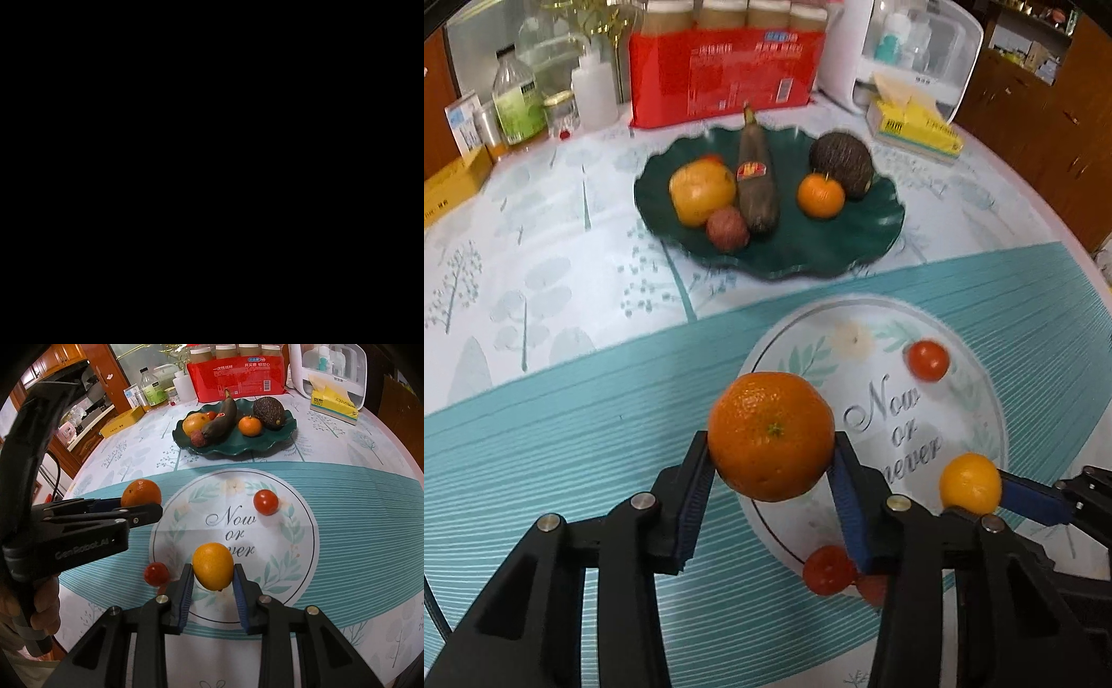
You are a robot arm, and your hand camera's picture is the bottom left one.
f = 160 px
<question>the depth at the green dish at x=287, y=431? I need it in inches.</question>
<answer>~9 in.</answer>
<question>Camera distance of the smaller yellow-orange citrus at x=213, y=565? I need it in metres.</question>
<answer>~0.11 m.</answer>
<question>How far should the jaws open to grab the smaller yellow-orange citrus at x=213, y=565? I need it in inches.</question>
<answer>~1 in.</answer>
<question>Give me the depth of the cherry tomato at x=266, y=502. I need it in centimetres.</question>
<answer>~17 cm.</answer>
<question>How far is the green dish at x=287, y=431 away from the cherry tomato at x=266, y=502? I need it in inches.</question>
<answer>~7 in.</answer>
